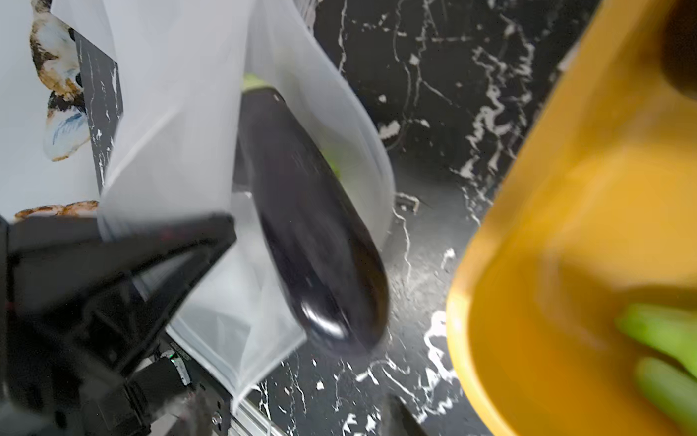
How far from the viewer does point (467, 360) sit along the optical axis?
11.9 cm

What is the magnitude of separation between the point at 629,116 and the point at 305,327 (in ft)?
0.47

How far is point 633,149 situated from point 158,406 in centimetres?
47.5

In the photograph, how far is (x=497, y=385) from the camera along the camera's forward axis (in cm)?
12.6

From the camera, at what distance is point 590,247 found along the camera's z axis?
0.528ft

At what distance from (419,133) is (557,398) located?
0.12 metres

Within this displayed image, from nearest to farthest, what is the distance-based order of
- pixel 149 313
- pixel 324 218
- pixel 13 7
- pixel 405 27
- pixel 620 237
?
pixel 324 218 → pixel 149 313 → pixel 620 237 → pixel 405 27 → pixel 13 7

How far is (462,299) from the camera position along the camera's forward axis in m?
0.12

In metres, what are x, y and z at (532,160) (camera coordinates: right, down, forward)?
(0.051, -0.015, 0.103)

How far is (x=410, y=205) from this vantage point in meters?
0.20

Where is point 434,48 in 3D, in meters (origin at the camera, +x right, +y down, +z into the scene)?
(0.041, -0.079, 0.177)

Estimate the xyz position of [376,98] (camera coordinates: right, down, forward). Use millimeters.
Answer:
(14, -64, 199)

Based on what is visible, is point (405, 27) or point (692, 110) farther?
point (405, 27)

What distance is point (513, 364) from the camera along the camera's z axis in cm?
14.0

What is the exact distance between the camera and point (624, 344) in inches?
6.34

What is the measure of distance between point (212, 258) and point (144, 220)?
0.100 ft

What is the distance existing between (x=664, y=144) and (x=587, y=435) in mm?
102

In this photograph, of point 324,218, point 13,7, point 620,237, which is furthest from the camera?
point 13,7

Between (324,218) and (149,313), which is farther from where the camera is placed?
(149,313)

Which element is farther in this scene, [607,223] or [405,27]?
[405,27]

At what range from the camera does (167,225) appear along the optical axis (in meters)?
0.12

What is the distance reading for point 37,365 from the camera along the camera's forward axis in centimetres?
8.3

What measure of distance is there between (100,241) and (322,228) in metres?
0.08
